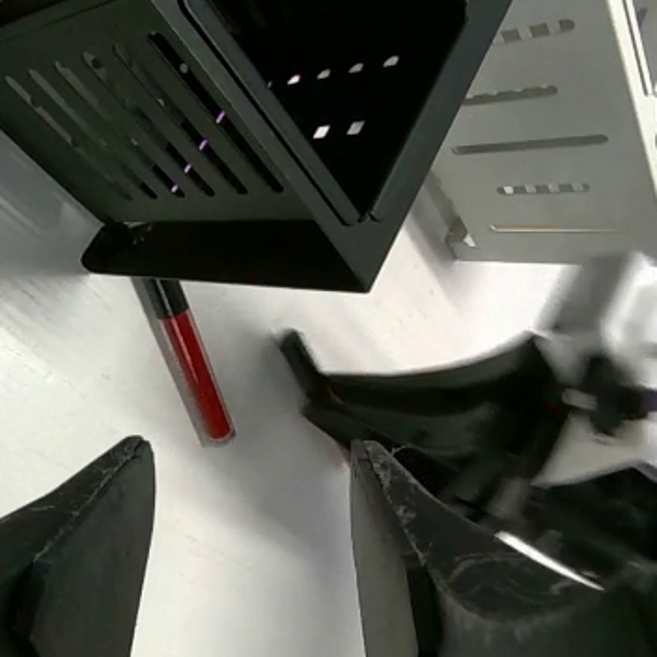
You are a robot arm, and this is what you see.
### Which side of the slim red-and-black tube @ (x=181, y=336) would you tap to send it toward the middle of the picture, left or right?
left

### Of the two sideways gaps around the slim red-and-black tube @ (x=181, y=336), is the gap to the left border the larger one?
no

